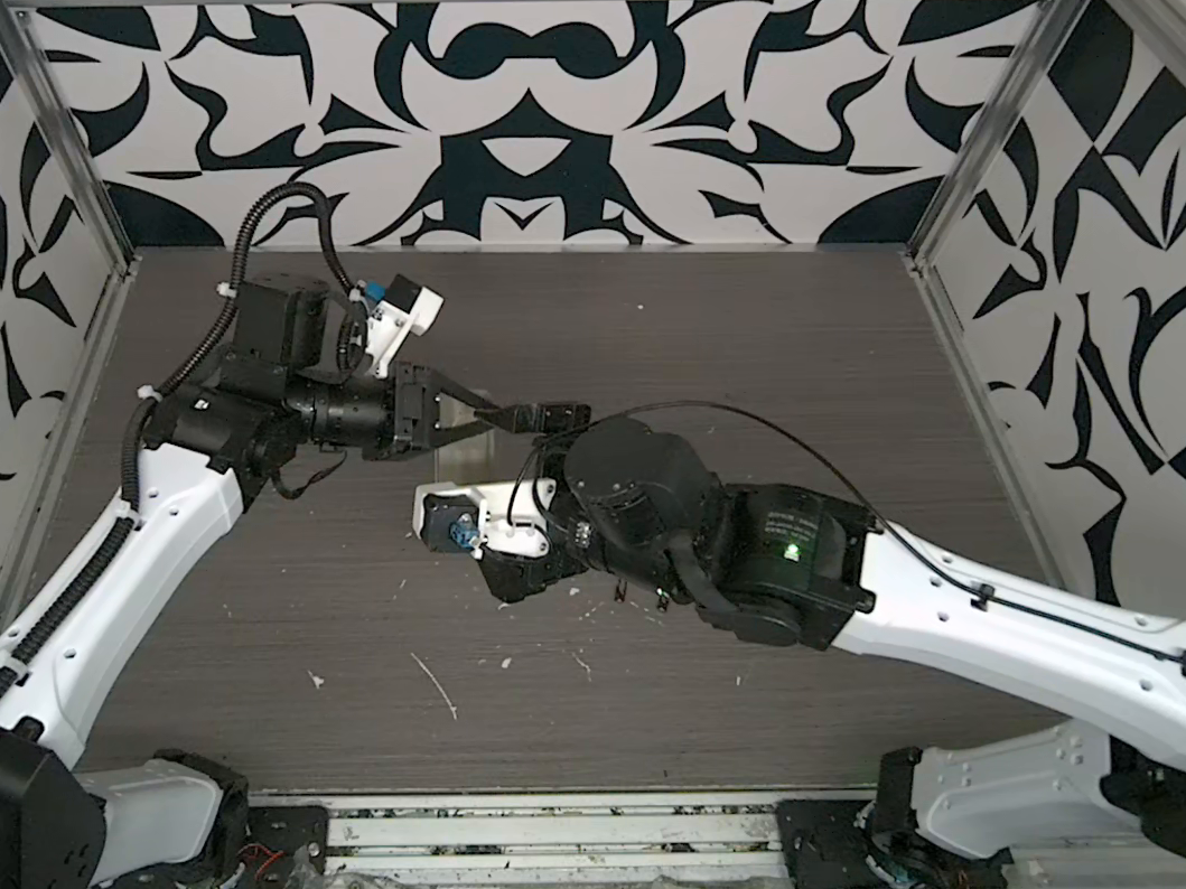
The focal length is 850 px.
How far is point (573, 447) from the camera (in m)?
0.49
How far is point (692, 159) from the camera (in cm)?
116.4
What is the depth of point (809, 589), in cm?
44.5
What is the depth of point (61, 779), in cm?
41.5
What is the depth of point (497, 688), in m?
0.85
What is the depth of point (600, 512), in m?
0.47
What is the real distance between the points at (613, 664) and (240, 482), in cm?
49.4
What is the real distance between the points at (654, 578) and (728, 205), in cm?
83.0
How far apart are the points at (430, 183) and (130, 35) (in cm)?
41.3
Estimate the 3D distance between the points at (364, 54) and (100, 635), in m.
0.78
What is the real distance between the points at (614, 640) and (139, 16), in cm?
88.6
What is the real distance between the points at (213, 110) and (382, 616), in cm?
66.9
